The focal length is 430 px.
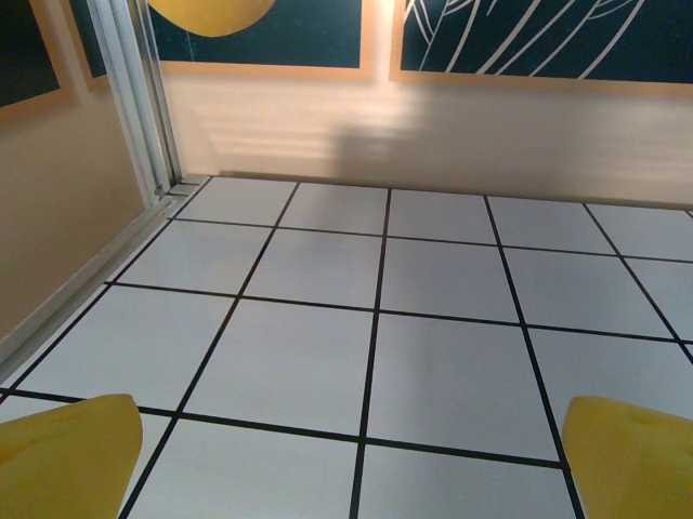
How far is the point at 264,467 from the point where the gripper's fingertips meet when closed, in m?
0.13

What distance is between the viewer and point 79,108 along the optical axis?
0.39 m

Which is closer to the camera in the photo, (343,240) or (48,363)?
(48,363)

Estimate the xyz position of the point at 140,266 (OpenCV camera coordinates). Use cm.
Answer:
(-16.2, 0.4, 33.8)

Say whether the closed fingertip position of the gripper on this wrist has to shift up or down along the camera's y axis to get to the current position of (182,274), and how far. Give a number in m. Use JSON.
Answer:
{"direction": "up", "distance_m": 0.025}

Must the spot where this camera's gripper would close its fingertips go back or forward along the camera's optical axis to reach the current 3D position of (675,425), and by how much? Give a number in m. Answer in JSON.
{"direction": "back", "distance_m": 0.018}

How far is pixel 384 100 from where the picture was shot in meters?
0.45

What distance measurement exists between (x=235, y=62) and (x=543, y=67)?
310 millimetres

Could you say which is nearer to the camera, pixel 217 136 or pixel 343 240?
pixel 343 240

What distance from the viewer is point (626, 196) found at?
46.6 cm

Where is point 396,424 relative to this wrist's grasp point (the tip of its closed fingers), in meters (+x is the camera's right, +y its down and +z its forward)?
(0.026, 0.051, 0.131)

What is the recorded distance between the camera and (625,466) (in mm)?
74

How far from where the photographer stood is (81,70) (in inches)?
15.52

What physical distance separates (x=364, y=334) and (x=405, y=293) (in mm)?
53

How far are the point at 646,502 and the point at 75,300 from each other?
1.100 feet

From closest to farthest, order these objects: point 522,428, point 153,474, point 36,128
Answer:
point 153,474 < point 522,428 < point 36,128

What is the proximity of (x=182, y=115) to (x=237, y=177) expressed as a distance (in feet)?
0.30

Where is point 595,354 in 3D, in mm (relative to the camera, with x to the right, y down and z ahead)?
(157, 58, 267)

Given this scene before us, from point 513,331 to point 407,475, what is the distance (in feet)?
0.42

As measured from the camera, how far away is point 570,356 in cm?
26.6

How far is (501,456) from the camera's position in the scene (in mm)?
211

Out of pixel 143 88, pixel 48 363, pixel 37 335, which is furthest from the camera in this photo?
pixel 143 88

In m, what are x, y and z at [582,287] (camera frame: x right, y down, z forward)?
(0.181, 0.019, 0.323)

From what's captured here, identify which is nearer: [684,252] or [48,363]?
[48,363]

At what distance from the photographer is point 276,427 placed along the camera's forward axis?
0.22 metres

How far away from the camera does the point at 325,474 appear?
201 mm

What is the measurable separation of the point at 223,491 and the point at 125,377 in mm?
96
